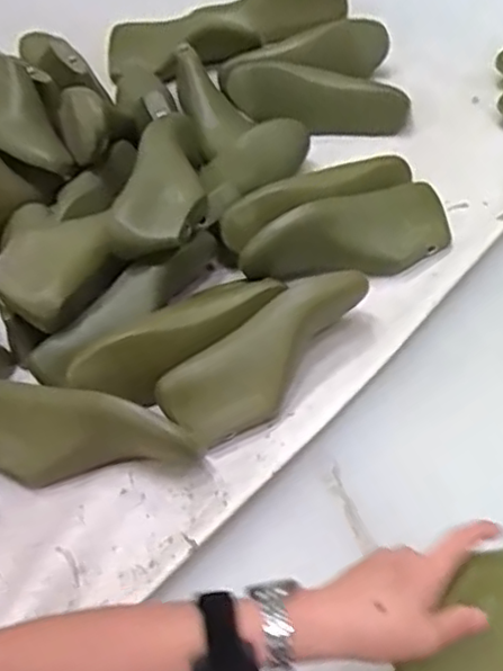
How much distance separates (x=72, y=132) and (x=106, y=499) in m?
0.40

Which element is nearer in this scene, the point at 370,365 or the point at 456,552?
the point at 456,552

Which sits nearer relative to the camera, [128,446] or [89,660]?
[89,660]

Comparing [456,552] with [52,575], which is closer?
[456,552]

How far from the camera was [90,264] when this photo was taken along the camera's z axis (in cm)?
75.3

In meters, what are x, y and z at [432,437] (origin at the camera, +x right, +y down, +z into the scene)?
(0.172, 0.097, 0.653)

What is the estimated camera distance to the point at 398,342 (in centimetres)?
72.8

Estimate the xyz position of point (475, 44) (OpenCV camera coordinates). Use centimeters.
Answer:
(37.5, -47.0, 123.1)

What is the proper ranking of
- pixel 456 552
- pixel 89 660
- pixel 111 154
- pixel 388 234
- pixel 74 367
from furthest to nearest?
1. pixel 111 154
2. pixel 388 234
3. pixel 74 367
4. pixel 456 552
5. pixel 89 660

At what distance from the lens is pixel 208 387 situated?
0.69 m

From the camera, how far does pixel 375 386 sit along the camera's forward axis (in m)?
0.69

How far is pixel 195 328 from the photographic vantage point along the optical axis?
2.328ft

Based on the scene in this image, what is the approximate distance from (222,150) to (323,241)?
200 mm

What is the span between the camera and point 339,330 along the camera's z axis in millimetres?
745

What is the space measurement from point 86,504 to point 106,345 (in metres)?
0.15

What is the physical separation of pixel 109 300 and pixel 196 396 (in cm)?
15.2

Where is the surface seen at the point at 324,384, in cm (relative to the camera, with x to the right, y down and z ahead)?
(7.4, 5.1, 70.6)

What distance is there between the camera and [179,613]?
391 millimetres

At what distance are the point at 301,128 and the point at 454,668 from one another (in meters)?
0.69

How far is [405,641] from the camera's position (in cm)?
38.8

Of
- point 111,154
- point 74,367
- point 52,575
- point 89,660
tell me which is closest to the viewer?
point 89,660

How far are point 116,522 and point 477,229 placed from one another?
514 mm

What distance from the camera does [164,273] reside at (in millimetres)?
775
